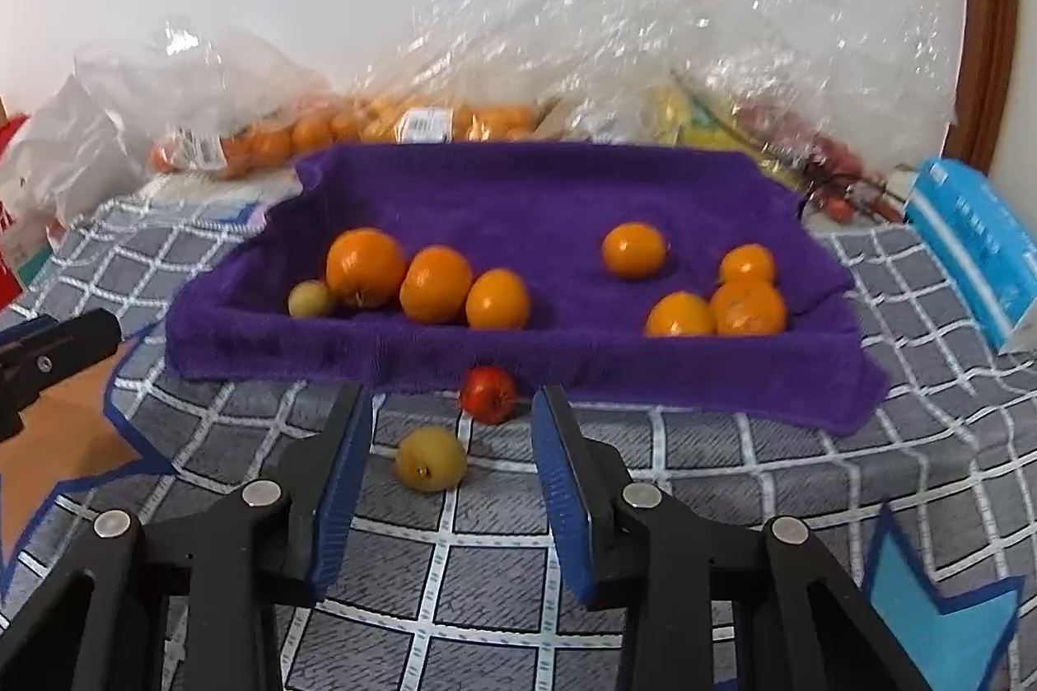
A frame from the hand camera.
- Width of the small red fruit near (489, 394) please. In cm, please.
- My estimate is 2.5cm.
- Tell me how far it is between the small red fruit near (489, 394) and the small yellow fruit near (432, 457). In cm, please.
- I'd say 3.7cm.
- Taking depth into account, what's the distance between the small green-yellow fruit near (310, 299) and the purple towel near (525, 196), in cm?
- approx 17.9cm
